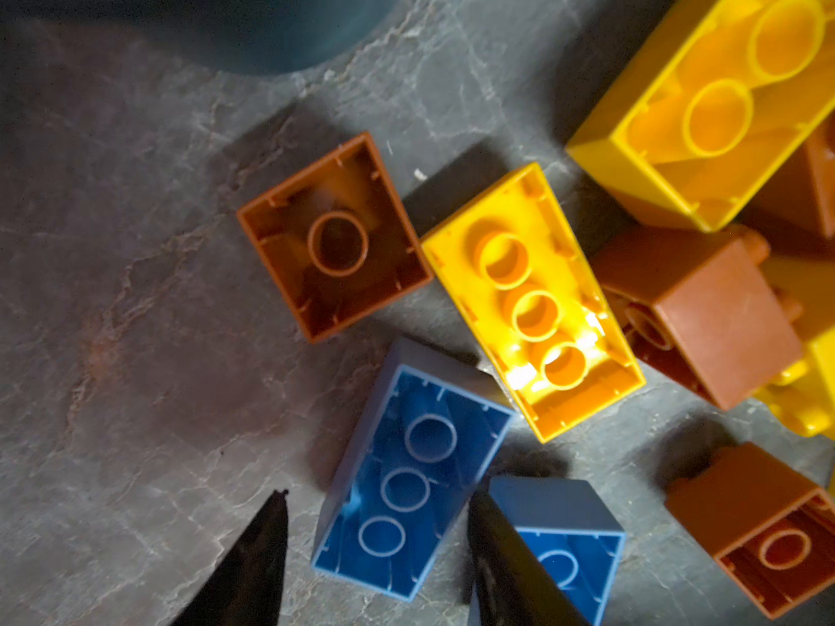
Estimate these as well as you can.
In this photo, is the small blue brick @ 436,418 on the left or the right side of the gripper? right
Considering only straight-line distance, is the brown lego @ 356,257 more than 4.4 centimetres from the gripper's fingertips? yes
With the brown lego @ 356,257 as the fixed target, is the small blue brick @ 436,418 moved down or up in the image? up
